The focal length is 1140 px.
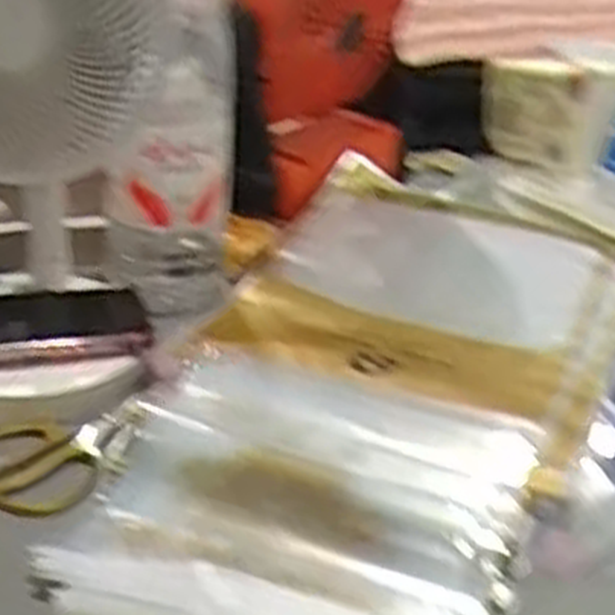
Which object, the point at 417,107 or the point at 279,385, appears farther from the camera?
the point at 417,107

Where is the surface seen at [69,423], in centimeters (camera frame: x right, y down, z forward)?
(-15.2, 7.4, 71.5)

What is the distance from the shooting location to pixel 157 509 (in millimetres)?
637

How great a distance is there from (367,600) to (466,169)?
23.61 inches

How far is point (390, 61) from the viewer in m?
1.070

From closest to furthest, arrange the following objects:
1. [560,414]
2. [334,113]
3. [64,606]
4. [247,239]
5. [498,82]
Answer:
1. [64,606]
2. [560,414]
3. [247,239]
4. [334,113]
5. [498,82]

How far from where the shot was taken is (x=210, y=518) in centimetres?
62.8

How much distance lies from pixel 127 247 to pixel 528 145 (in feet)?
1.425

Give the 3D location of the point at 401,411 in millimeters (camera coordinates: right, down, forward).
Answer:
(58, 66, 722)

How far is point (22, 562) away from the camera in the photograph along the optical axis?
1.970 feet

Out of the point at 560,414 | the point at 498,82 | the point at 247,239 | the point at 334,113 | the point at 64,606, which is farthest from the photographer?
the point at 498,82

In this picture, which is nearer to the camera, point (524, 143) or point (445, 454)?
point (445, 454)

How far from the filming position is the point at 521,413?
71.4 centimetres

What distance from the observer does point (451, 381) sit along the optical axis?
2.446 ft

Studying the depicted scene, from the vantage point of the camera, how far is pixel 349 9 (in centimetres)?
96.1

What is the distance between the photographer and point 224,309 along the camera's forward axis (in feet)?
2.734

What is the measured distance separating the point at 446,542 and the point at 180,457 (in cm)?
16.8

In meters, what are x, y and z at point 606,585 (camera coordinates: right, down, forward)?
(0.158, 0.147, 0.609)

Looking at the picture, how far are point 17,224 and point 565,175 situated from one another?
1.714 feet

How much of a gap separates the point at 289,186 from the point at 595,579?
0.466 metres

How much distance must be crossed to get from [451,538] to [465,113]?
0.621 m

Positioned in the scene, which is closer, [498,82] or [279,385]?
[279,385]

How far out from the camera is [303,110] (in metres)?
1.001
